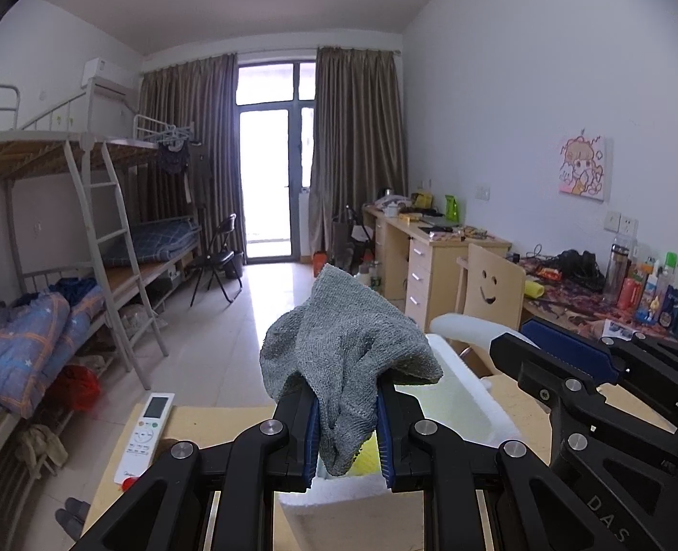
How far back from the lens is the wooden tabletop at (x=191, y=420) (m)? Answer in JSON.
=> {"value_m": 0.37}
Checking: how far is the white foam box at (x=345, y=516) from the point at (x=188, y=130) (m)? Answer in JSON.
=> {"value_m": 3.51}
How far away from the viewer does the point at (x=410, y=207) sit (m)? Answer in JSON.
=> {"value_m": 2.61}
